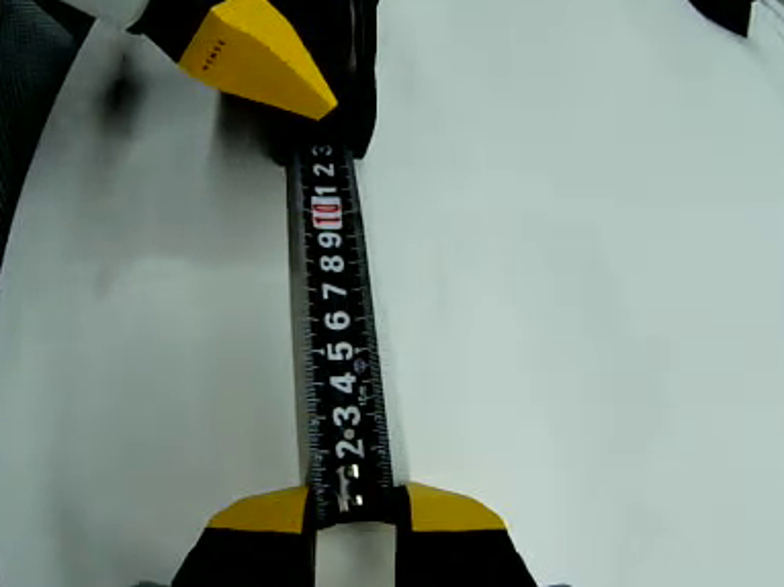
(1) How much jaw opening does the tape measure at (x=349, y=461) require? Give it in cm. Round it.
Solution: About 2 cm
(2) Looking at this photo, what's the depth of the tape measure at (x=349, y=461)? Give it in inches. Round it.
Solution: About 4 in
